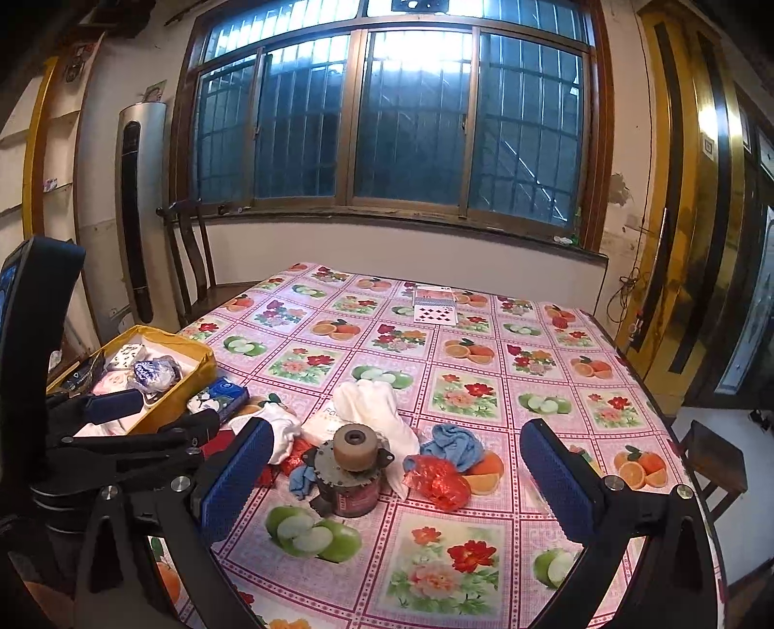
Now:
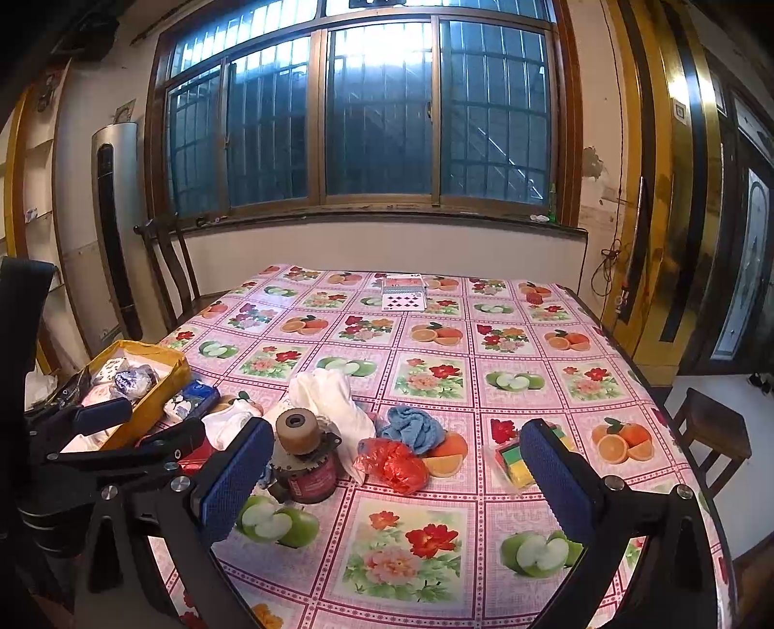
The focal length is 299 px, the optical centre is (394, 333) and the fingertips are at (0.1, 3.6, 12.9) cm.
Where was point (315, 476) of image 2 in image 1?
[364, 492]
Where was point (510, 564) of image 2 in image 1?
[542, 579]
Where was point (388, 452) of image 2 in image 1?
[436, 469]
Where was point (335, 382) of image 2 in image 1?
[383, 396]
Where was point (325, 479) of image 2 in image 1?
[372, 494]
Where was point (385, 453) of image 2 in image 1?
[434, 471]
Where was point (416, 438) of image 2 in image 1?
[459, 457]
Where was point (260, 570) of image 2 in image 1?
[298, 584]
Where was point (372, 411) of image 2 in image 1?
[411, 425]
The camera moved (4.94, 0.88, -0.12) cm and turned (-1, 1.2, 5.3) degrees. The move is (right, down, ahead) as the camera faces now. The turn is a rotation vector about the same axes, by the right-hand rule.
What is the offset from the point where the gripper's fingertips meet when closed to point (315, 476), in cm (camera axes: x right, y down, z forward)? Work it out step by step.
In image 1: (364, 492)
Lens distortion: too large to triangulate
Depth ≈ 22.0 cm
Right of the camera ≈ -6.6 cm
Down from the camera ≈ 11.8 cm
Offset = (right, down, depth) − fingertips = (-6.6, 11.8, 22.0) − (0.1, 3.6, 12.9) = (-6.7, 8.2, 9.1) cm
Between the fingers? no
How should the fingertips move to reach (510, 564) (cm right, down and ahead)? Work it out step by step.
In image 1: (542, 579)
Lens distortion: too large to triangulate
Depth ≈ 17.6 cm
Right of the camera ≈ 9.5 cm
Down from the camera ≈ 19.0 cm
Offset = (right, down, depth) − fingertips = (9.5, 19.0, 17.6) − (0.1, 3.6, 12.9) = (9.4, 15.4, 4.7) cm
Between the fingers? no
